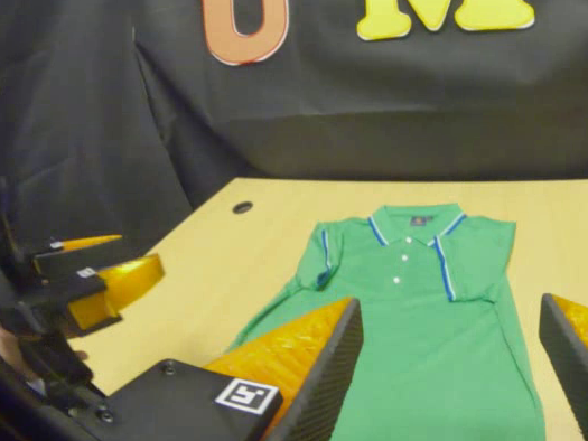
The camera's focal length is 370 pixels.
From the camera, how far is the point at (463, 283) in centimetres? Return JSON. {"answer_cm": 44.9}
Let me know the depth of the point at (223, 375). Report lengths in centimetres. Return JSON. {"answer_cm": 9.6}
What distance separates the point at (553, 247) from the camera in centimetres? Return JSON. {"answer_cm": 44.4}
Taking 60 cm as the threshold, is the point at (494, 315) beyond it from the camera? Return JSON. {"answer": false}
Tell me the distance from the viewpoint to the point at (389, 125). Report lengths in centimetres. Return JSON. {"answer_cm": 70.3}
